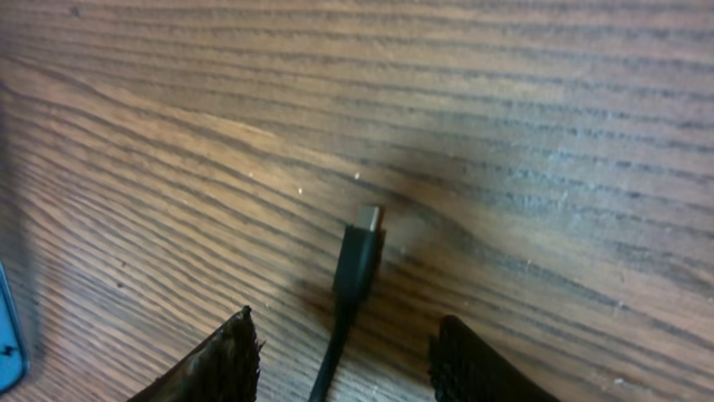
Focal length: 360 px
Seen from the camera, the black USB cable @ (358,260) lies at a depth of 10.4 centimetres.
